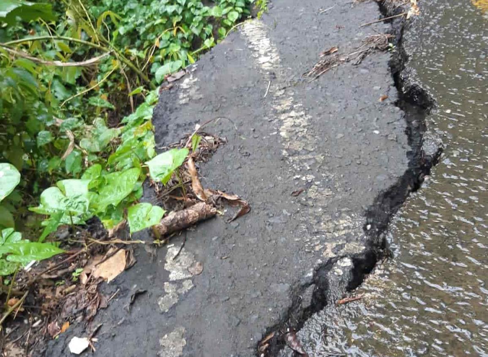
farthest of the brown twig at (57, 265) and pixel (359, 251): brown twig at (57, 265)
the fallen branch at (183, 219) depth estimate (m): 1.79
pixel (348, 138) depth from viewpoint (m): 1.93
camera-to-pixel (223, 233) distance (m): 1.75
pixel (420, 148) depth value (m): 1.80
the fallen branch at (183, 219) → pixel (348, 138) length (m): 0.61
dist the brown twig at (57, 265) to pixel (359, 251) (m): 1.03
